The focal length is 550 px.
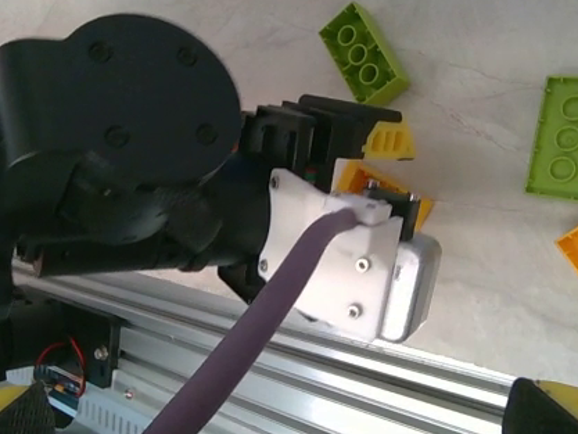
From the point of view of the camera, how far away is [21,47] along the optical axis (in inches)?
5.47

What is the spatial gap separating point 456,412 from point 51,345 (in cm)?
39.2

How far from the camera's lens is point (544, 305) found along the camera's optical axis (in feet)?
0.979

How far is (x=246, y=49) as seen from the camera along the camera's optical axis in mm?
429

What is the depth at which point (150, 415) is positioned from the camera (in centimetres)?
48.4

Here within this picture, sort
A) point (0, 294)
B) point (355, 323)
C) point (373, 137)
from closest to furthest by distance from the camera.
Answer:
point (0, 294), point (355, 323), point (373, 137)

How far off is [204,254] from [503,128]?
18.7cm

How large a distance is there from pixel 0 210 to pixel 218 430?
1.075ft

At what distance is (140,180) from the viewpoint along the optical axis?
0.478ft

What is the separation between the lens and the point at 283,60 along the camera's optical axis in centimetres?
40.7

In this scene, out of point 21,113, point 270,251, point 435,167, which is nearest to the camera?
point 21,113

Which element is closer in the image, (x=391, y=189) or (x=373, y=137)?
(x=373, y=137)

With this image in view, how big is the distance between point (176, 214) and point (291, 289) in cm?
9.4

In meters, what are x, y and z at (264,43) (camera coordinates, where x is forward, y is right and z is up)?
(0.419, -0.019, 0.134)

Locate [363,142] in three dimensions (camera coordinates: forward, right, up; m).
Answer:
(0.263, 0.036, 0.036)

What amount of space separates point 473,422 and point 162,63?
10.70 inches

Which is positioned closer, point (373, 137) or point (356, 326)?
point (356, 326)

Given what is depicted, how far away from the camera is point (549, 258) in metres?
0.297

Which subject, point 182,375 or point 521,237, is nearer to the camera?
point 521,237

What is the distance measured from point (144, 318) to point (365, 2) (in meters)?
0.327

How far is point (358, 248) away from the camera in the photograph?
20.8 cm

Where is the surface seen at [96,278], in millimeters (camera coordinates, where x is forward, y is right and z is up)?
(543, -195, -61)

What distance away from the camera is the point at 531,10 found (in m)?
0.305
